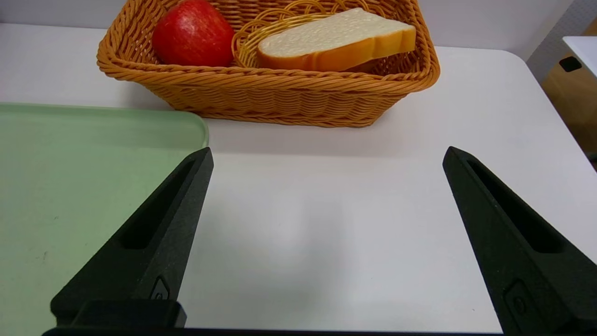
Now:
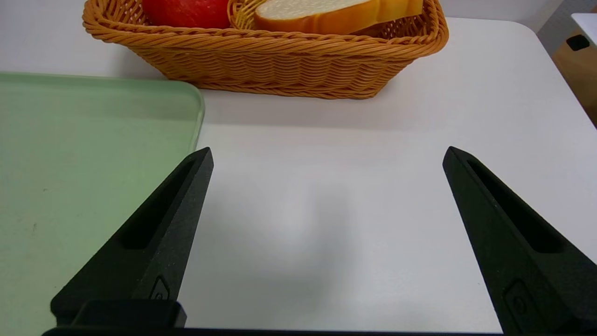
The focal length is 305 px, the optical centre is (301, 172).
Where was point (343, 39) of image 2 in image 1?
[341, 76]
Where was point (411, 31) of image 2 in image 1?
[405, 64]
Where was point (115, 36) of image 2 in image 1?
[127, 74]
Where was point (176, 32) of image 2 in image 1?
[184, 71]
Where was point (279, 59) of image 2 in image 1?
[280, 93]
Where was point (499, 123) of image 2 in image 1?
[492, 150]
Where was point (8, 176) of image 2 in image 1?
[21, 205]
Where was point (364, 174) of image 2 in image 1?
[362, 201]
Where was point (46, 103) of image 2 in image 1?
[58, 133]
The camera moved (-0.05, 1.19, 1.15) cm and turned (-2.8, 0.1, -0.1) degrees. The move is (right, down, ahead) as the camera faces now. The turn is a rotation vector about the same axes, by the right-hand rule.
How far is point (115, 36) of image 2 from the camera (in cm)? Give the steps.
In image 1: (127, 74)
Lens distortion: small
Without the rotation = (127, 74) rotated by (2.8, -0.1, 0.1) degrees = (123, 57)
Shift in y = 57 - 36 = 21 px
Pixels from centre = 57 - 172 = -115 px
Depth = (focal length * move down - pixels from centre * move ahead) / shift = (305 * 1.19 - (-115) * 1.15) / 21 = (362.95 - (-132.25)) / 21 = 495.2 / 21 = 23.6 cm
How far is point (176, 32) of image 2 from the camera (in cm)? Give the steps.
In image 1: (184, 71)
Lens distortion: small
Without the rotation = (184, 71) rotated by (2.8, -0.1, 0.1) degrees = (182, 54)
Shift in y = 54 - 32 = 22 px
Pixels from centre = 54 - 172 = -118 px
Depth = (focal length * move down - pixels from centre * move ahead) / shift = (305 * 1.19 - (-118) * 1.15) / 22 = (362.95 - (-135.7)) / 22 = 498.65 / 22 = 22.7 cm
